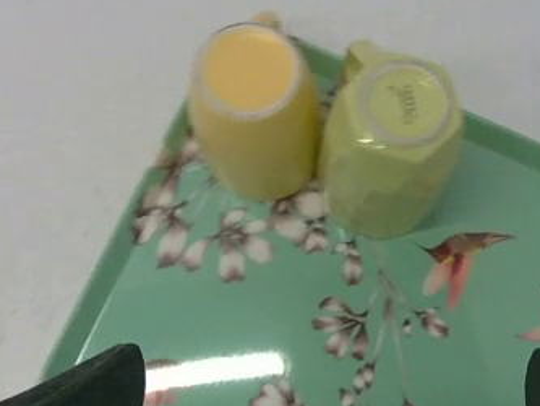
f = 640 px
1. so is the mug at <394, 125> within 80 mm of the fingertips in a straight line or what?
No
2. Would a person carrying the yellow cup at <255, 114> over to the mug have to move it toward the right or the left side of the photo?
Right
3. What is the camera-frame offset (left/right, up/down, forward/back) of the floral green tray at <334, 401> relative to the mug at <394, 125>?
32 mm to the left, 155 mm down, 81 mm forward
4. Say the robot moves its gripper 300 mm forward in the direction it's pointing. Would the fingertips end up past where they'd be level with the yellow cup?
Yes
